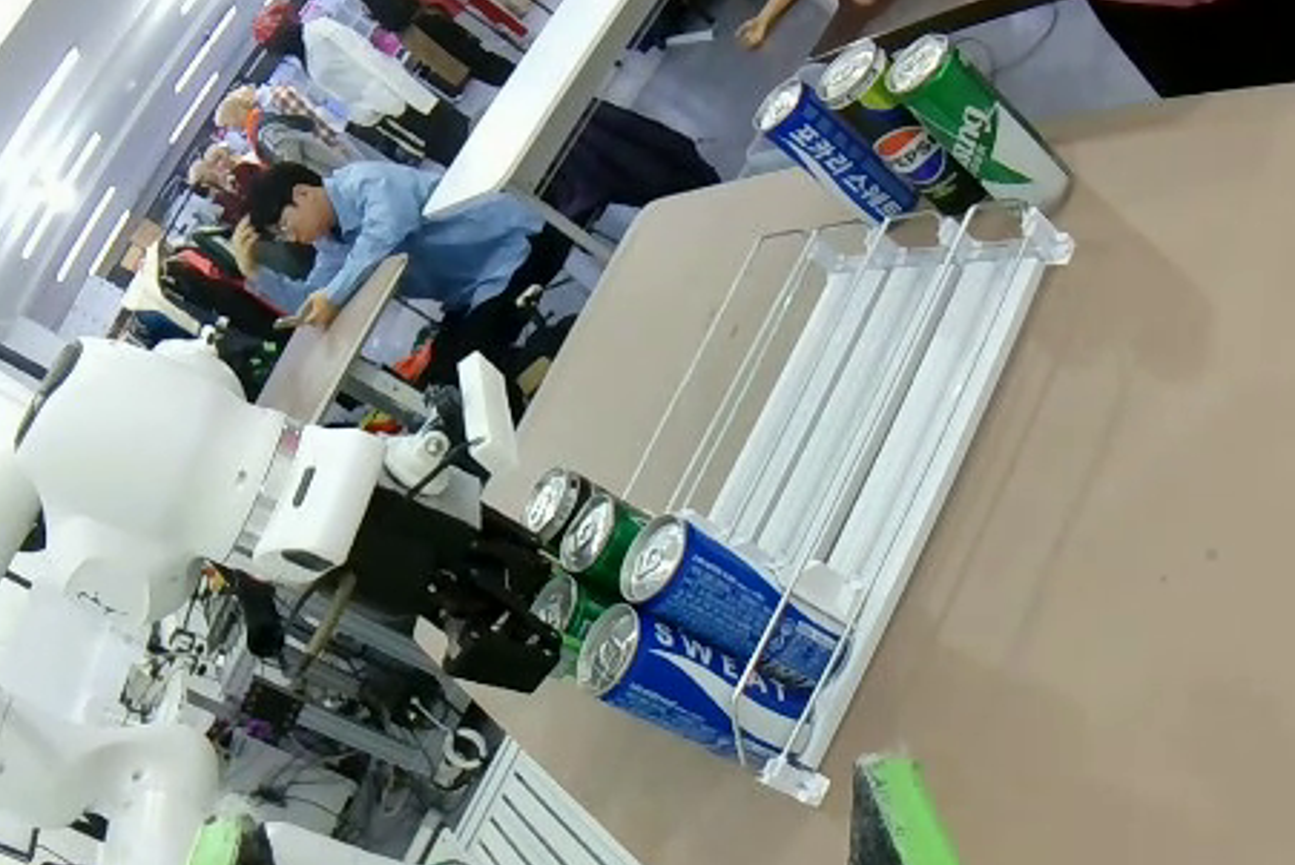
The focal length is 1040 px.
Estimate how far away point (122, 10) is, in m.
4.238
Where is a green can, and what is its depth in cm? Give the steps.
Location: (595, 544)
Edges: (584, 581), (626, 503)
Span in the image = √((626 − 584)² + (581 − 503)²) = 89 px
Real span ≈ 5.3 cm
Depth = focal length × real span / span in the image = 1040 × 5.3 / 89 = 61.9 cm
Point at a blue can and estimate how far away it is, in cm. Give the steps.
Location: (679, 573)
Edges: (713, 642), (755, 567)
Span in the image = √((755 − 713)² + (642 − 567)²) = 86 px
Real span ≈ 4.6 cm
Depth = focal length × real span / span in the image = 1040 × 4.6 / 86 = 55.6 cm
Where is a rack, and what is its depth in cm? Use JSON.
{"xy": [819, 472], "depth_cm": 69.9}
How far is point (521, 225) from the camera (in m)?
2.788
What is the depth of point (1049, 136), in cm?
67.1
